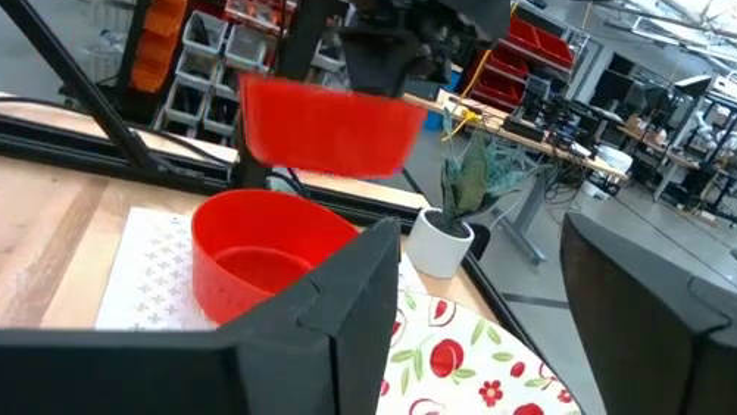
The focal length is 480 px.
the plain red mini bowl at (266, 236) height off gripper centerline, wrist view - Down: 12.6 cm.
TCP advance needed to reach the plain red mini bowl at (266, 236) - 21.0 cm.
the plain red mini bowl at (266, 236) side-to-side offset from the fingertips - Left: 13.1 cm.
